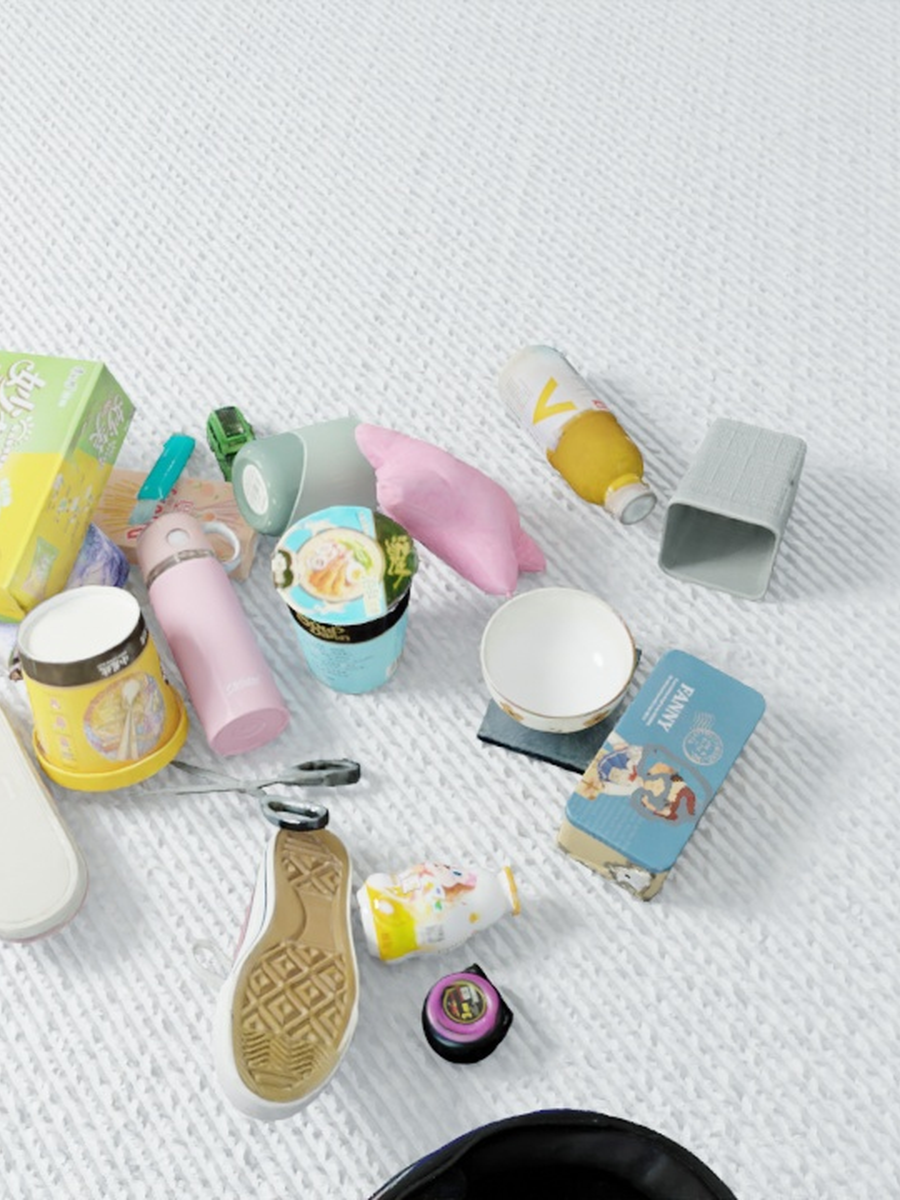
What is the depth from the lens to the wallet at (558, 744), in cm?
117.7
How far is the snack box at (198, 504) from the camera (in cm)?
130.4
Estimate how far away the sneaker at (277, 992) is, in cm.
101.9
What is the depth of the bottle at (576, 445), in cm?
129.9
